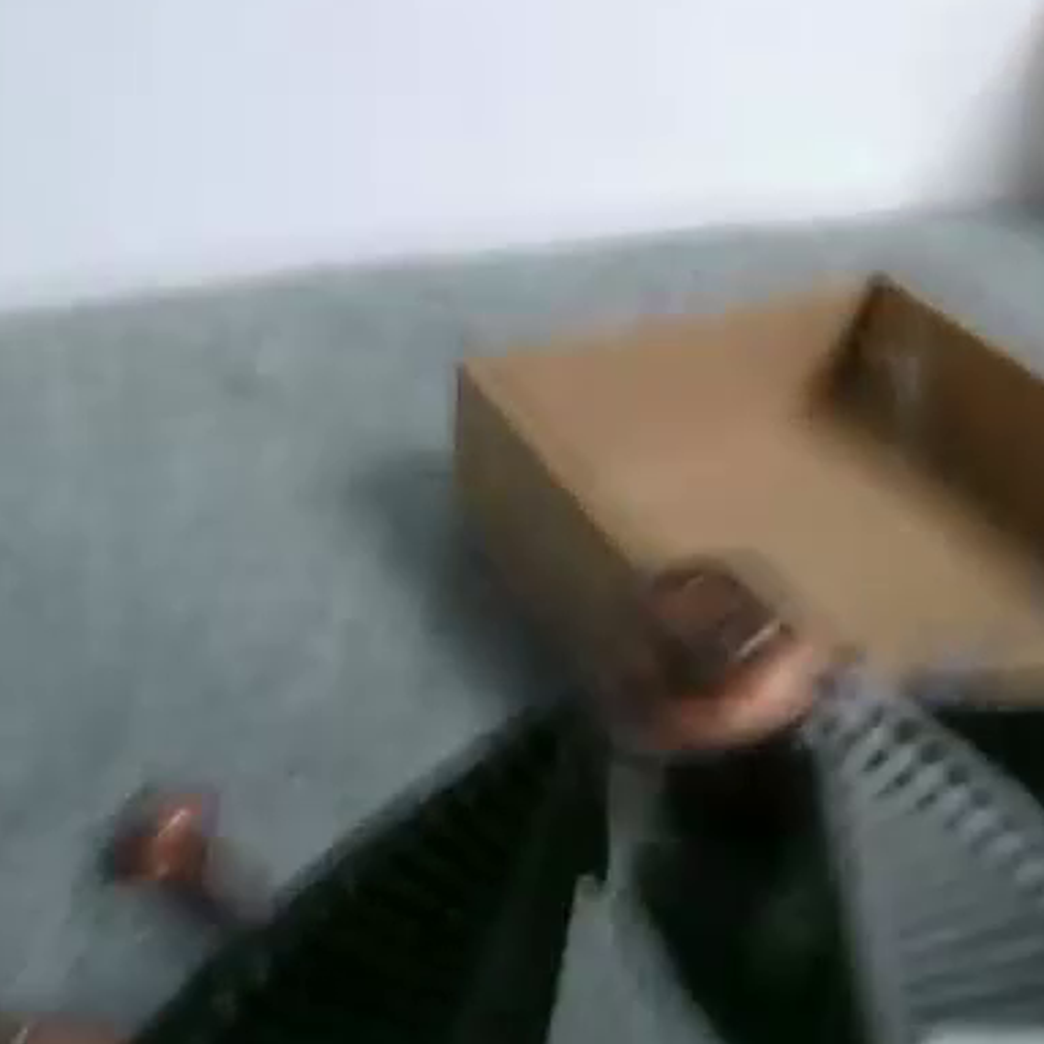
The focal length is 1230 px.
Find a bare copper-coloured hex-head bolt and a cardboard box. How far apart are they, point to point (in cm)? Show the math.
Bare copper-coloured hex-head bolt: at (164, 846), depth ≈ 25.5 cm
Cardboard box: at (944, 511), depth ≈ 39.0 cm
Difference in the image plane ≈ 20.3 cm
Depth difference = 39.0 − 25.5 = 13.5 cm
Total distance = √(difference in the image plane² + depth difference²) = √(20.3² + 13.5²) = 24.4 cm
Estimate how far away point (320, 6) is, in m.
0.449
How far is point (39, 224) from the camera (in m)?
0.441
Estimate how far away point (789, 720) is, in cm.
11.4
